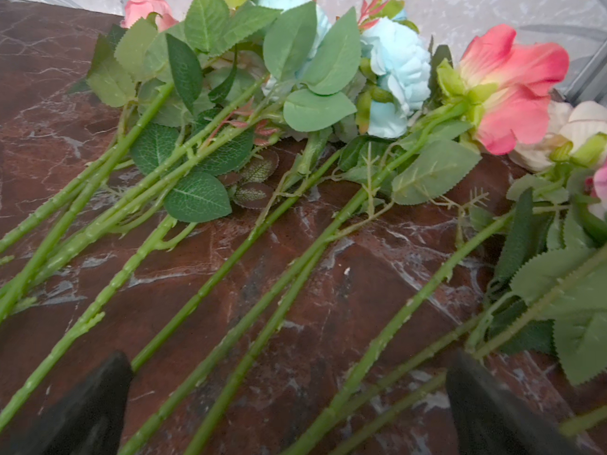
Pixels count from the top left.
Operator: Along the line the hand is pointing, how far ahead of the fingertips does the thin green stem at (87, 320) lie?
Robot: 54 millimeters.
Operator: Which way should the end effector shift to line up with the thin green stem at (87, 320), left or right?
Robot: Left.
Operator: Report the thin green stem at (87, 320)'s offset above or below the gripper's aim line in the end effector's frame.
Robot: 45 millimeters down.
